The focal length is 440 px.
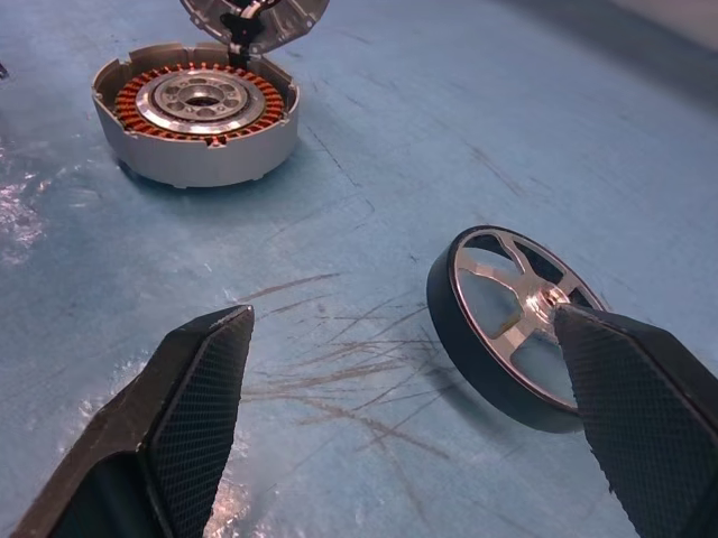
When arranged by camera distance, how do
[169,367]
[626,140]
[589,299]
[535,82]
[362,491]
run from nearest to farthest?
[169,367] → [362,491] → [589,299] → [626,140] → [535,82]

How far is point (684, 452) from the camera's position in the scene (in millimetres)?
63

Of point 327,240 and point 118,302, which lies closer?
point 118,302

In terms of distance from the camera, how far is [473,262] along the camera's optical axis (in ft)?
0.555

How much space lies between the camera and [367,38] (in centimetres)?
35.7

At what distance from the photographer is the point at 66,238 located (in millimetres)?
186

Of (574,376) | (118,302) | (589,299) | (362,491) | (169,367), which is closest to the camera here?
(169,367)

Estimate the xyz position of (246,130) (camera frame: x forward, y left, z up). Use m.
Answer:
(0.212, 0.051, 0.067)

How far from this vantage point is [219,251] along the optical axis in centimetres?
19.6

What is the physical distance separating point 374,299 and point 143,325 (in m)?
0.093

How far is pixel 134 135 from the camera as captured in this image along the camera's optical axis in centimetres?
18.9

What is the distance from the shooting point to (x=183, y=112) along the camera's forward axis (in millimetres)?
209

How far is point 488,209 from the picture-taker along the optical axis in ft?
0.804

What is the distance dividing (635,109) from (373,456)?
36.0cm

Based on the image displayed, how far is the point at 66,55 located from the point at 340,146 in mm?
179

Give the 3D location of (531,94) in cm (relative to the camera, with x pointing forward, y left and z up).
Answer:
(34.3, -14.0, 13.8)

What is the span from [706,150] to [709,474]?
364mm

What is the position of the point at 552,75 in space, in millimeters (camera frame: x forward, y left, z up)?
(370, -169, 165)

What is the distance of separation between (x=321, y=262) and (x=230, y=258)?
0.040m

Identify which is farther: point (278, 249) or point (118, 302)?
point (278, 249)

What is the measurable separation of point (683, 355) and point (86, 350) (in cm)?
17.3

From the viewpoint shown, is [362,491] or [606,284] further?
[606,284]

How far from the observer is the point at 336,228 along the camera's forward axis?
21.7cm
